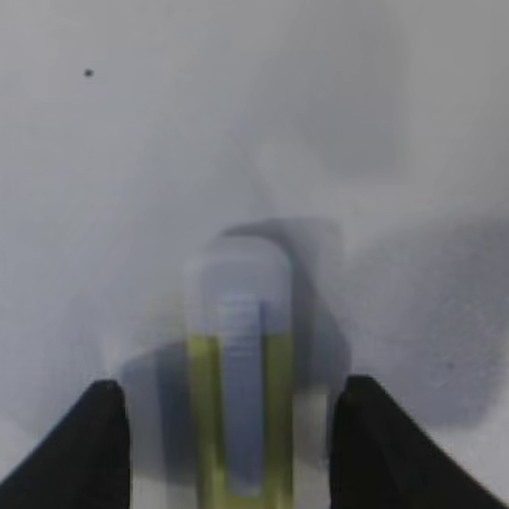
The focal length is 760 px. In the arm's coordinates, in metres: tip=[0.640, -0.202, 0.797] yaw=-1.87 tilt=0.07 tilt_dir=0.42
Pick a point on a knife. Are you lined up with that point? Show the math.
Knife: at (243, 427)
Where the gripper would land: (226, 401)
Gap right in the picture ≈ 0.003 m
Gap up in the picture ≈ 0.002 m
Picture right, in the arm's axes = (cos(yaw), sin(yaw)) = (cos(-1.87), sin(-1.87)) = (-0.295, -0.956)
Picture up, in the arm's axes = (-sin(yaw), cos(yaw)) = (0.956, -0.295)
Move = gap right * picture right + gap up * picture up = 0.003 * (-0.295, -0.956) + 0.002 * (0.956, -0.295) = (0.001, -0.003) m
Target = tip + move = (0.640, -0.202) + (0.001, -0.003) = (0.641, -0.205) m
Distance to move = sqrt(0.001^2 + (-0.003)^2) = 0.003 m
Lined up (within 0.02 m)? 0.003 < 0.02, so yes
